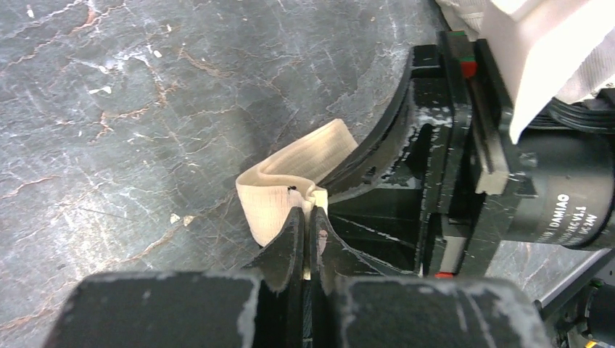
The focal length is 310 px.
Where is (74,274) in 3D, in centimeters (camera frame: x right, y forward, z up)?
(-11.8, 15.4, -4.9)

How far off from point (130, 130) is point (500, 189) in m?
0.17

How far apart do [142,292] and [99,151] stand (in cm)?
15.6

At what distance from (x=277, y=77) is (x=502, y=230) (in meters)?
0.15

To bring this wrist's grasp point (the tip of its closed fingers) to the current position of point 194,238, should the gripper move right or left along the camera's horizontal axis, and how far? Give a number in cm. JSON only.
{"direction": "left", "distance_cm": 6.5}

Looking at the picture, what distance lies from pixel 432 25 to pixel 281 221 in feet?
0.67

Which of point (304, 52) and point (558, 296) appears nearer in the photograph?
point (304, 52)

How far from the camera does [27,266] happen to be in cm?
14.6

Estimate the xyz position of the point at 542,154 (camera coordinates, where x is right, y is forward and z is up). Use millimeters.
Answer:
(81, 110, 7)

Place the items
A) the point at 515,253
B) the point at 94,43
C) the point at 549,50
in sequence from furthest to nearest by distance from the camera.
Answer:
the point at 515,253
the point at 94,43
the point at 549,50

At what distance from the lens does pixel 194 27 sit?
0.571 ft

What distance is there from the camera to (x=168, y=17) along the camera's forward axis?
0.17 m

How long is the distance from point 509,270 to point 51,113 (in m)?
0.37

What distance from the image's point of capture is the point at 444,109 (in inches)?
3.76

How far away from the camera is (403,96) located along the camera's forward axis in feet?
0.41

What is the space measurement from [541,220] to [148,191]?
7.08 inches

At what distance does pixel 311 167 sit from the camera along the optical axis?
190 millimetres

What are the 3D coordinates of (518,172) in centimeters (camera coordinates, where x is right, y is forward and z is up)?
(5.6, 8.5, 0.1)

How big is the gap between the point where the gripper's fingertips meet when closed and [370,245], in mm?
40

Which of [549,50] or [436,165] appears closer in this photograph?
[549,50]

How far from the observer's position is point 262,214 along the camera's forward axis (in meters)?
0.17

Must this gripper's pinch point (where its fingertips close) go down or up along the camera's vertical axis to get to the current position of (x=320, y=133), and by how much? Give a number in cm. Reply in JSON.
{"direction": "up", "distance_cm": 4.5}

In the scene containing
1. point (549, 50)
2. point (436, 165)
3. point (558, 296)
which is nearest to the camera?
point (549, 50)

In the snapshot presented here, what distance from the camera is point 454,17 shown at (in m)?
0.24

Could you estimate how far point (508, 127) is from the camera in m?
0.09

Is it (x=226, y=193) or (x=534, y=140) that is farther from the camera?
(x=226, y=193)

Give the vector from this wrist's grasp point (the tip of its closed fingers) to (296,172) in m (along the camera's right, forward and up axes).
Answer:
(-0.007, 0.036, 0.020)
